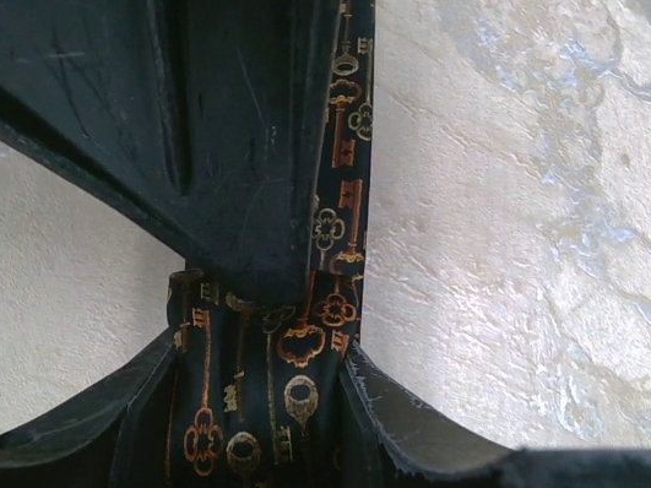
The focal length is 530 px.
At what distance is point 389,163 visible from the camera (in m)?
0.174

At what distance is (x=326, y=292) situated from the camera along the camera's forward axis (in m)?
0.130

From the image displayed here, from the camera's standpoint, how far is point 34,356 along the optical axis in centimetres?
14.6

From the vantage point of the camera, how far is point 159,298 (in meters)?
0.154

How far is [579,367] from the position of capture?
0.527ft

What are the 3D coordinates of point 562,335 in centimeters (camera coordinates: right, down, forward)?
(7.0, 2.7, 16.3)

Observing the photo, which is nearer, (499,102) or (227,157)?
(227,157)

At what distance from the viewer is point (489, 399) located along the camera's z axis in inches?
6.12

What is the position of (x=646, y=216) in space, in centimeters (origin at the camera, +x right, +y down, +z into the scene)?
(10.3, -0.9, 17.7)

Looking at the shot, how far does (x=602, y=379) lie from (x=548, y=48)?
11.3cm

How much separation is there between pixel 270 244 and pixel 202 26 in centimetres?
4.1

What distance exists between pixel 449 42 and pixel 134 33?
0.140 meters

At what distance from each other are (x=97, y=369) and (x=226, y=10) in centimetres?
11.3

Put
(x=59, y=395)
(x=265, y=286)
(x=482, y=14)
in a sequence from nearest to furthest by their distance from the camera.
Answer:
(x=265, y=286)
(x=59, y=395)
(x=482, y=14)

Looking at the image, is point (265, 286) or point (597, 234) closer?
point (265, 286)

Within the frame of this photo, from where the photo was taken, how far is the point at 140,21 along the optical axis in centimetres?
7.4

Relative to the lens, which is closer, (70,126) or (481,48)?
(70,126)

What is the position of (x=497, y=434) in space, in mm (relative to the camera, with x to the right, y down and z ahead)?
(48, 54, 153)

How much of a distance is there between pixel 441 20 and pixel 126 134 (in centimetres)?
14.4

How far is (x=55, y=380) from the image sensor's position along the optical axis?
0.476 feet

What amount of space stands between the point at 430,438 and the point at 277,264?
0.149 ft

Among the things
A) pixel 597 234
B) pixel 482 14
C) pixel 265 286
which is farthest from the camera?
pixel 482 14

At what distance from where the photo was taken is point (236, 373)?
0.117 metres
